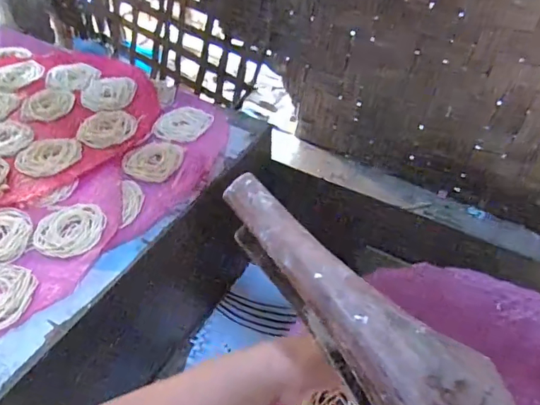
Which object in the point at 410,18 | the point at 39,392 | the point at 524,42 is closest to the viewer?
the point at 39,392

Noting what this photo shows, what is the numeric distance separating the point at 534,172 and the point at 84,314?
0.617 meters

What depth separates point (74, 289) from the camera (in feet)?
1.491

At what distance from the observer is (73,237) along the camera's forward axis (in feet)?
1.629

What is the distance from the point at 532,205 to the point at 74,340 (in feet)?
2.134

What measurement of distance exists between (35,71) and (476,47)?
2.039ft

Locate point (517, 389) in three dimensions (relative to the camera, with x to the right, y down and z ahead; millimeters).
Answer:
(231, 177, 444)

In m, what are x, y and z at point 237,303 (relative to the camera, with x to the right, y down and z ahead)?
(-0.051, 0.159, 0.726)

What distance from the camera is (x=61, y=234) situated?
499mm

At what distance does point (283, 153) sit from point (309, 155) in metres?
0.049

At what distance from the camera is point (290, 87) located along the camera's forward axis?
844 millimetres

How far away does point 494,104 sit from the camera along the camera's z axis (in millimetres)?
654

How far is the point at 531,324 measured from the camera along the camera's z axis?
480mm

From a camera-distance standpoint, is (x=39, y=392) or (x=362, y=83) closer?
(x=39, y=392)

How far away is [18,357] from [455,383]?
1.193 feet

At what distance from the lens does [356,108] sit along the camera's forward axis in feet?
2.593

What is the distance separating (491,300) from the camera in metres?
0.502

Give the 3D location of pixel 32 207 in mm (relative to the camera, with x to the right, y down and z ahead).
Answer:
(-271, 6, 522)

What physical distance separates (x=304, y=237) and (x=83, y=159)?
1.345 ft

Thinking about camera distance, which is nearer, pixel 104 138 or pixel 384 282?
pixel 384 282

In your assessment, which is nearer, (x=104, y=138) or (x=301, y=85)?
(x=104, y=138)

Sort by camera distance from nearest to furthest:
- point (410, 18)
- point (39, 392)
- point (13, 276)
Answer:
point (39, 392)
point (13, 276)
point (410, 18)

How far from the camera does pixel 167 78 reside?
2.844 feet
